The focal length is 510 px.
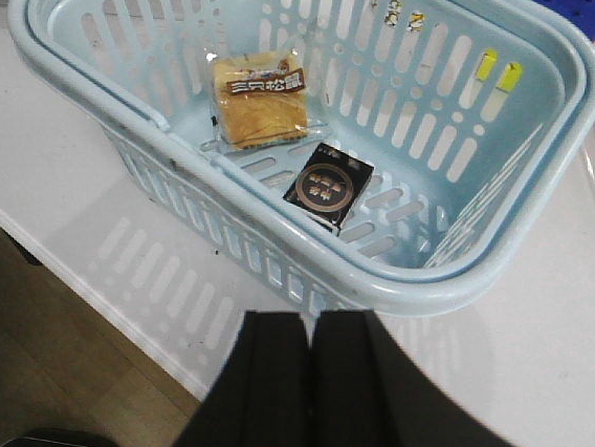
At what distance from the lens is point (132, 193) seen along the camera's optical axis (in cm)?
45.4

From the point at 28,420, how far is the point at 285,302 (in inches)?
37.99

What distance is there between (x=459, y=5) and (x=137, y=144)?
8.97 inches

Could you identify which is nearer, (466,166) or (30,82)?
(466,166)

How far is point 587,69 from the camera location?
0.986 feet

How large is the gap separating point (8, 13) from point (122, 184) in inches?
7.33

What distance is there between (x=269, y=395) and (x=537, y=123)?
30.7 cm

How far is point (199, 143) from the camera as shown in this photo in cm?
47.7

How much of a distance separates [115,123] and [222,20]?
221mm

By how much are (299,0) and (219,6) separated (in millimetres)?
70

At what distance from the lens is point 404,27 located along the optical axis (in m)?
0.37

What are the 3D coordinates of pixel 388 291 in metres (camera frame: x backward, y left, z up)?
(-0.224, -0.039, -0.029)

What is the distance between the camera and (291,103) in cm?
44.0

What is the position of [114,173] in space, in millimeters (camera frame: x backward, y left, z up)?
(-463, 163, 45)

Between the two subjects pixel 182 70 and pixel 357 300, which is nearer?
pixel 357 300

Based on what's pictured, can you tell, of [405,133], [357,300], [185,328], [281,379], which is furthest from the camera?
[405,133]

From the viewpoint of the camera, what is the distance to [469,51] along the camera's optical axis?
353 millimetres

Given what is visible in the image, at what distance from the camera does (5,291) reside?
4.111ft

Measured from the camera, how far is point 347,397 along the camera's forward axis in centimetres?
8.5

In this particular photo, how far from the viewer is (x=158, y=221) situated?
442 mm

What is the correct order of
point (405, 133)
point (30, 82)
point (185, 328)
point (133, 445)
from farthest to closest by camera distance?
point (133, 445) → point (30, 82) → point (405, 133) → point (185, 328)

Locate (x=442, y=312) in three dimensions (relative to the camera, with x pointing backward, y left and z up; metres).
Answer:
(-0.232, -0.065, -0.040)

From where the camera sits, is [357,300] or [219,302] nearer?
[357,300]
